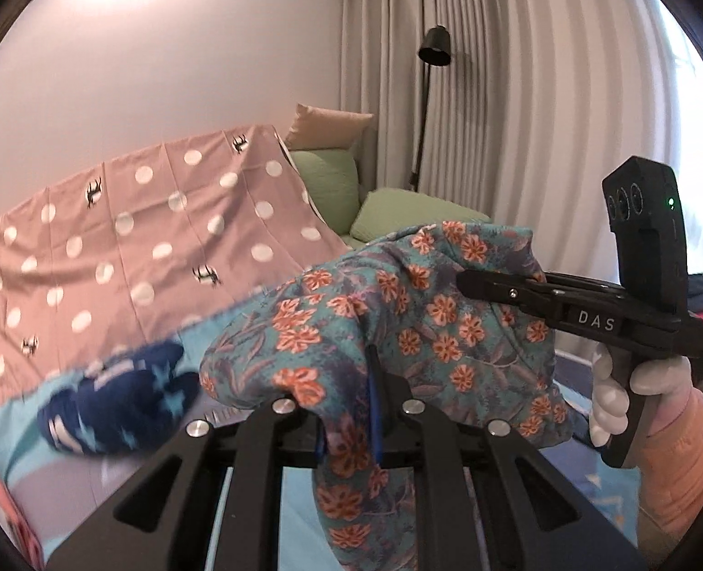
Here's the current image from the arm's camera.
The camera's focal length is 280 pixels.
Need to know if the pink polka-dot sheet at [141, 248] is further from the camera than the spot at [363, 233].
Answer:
Nope.
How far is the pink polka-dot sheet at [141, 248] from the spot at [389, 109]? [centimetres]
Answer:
118.8 centimetres.
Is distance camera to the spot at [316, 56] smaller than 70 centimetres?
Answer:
Nope.
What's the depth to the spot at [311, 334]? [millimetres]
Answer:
113 millimetres.
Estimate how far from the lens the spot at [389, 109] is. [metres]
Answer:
1.137 metres.
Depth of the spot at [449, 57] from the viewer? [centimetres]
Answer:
71.4 centimetres.
